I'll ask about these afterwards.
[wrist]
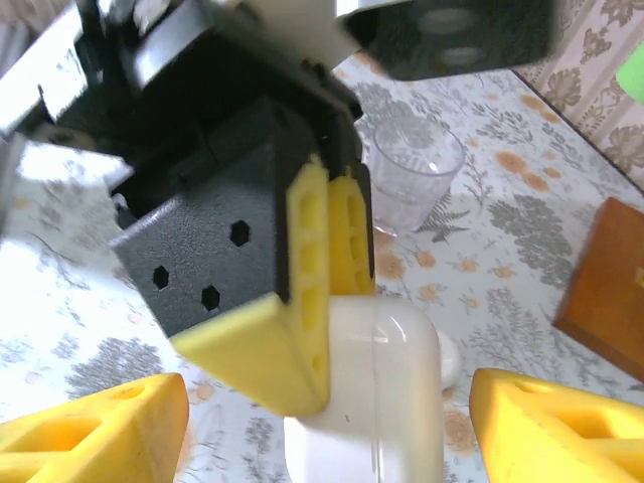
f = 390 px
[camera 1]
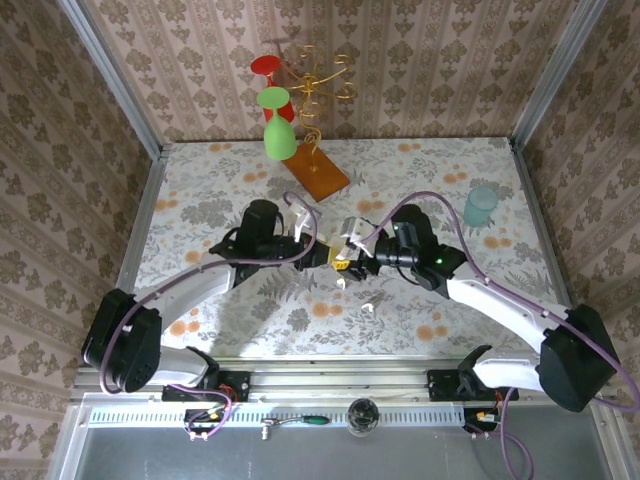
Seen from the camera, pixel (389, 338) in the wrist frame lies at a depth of 9.6 cm.
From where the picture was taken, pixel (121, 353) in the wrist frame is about 28.2 cm away.
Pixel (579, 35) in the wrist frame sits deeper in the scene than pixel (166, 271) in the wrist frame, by 47.0 cm.
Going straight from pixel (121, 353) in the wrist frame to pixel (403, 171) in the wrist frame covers 25.4 cm.
